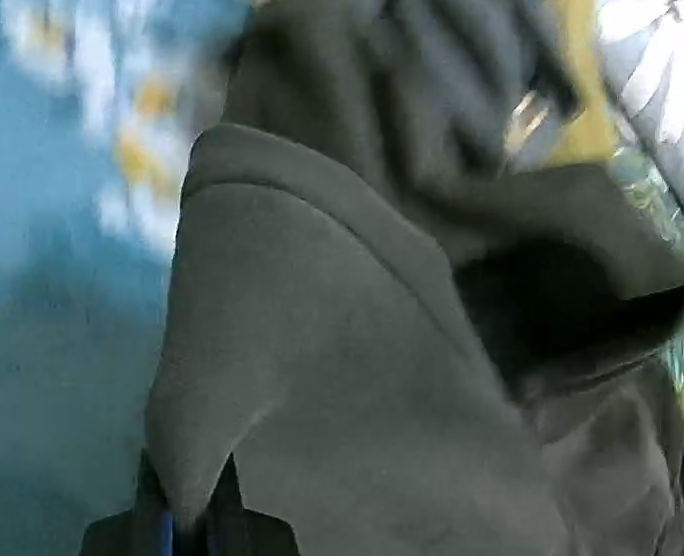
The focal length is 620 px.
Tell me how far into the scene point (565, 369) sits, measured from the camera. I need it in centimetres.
24.2 cm
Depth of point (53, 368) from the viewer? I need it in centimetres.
22.7 cm
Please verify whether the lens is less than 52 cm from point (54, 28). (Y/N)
Y
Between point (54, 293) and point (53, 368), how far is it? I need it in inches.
1.3 in
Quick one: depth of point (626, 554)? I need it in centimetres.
30.3 cm
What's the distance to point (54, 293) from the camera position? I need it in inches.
9.2 in
